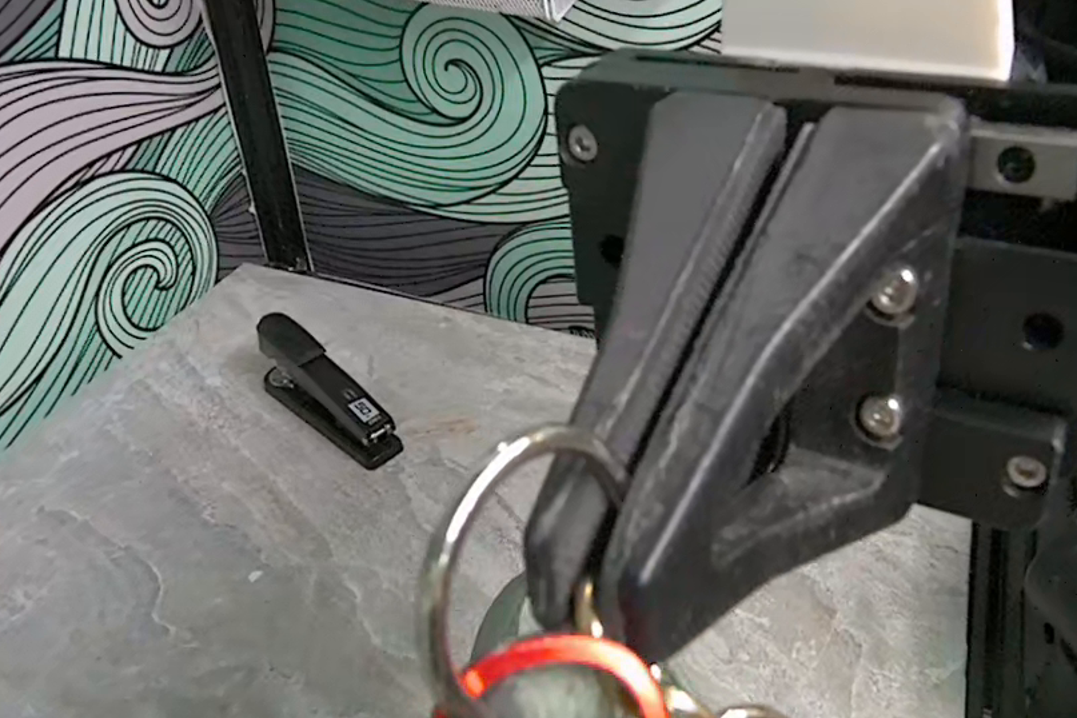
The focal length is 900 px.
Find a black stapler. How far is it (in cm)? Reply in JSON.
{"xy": [306, 381], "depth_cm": 68.1}
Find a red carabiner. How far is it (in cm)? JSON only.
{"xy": [565, 647], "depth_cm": 9.9}
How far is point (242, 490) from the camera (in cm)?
65.1
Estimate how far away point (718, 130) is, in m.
0.134
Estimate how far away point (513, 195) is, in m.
0.838
